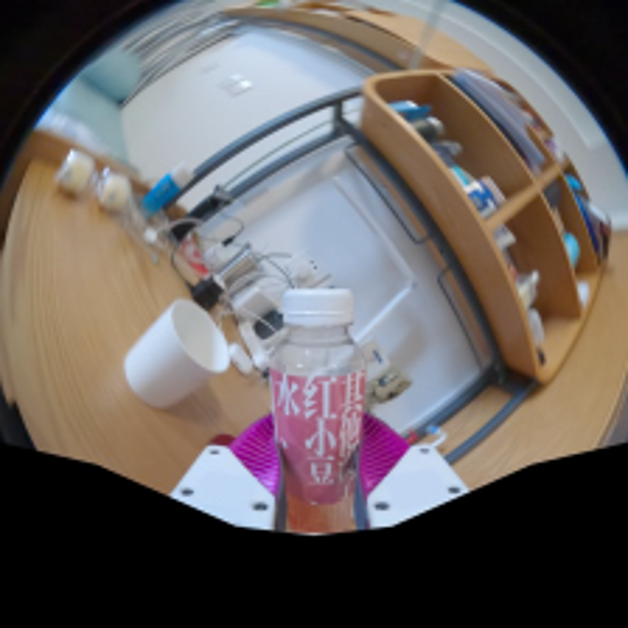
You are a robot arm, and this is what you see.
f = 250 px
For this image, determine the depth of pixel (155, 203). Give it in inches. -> 13.3 in.
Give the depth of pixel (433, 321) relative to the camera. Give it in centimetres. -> 61.7 cm.
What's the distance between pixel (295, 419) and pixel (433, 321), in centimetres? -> 61.2 cm.
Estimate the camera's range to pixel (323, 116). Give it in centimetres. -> 59.4 cm.
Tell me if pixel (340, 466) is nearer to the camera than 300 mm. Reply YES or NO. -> YES.
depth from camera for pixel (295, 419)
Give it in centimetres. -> 10.4 cm.
